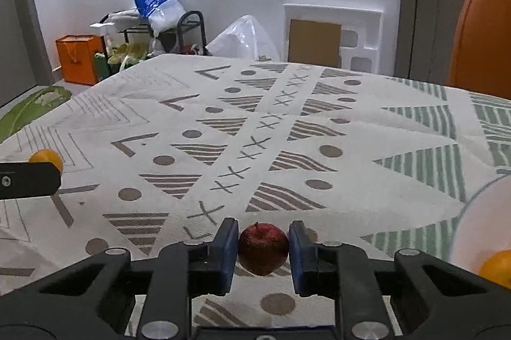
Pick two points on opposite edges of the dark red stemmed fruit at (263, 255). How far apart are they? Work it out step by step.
Real span ~ 1.9 cm
Endpoints: (263, 223), (263, 275)
Span in the image = 275 - 223 = 52 px
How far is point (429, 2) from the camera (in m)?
1.355
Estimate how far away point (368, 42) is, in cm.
155.1
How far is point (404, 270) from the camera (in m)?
0.080
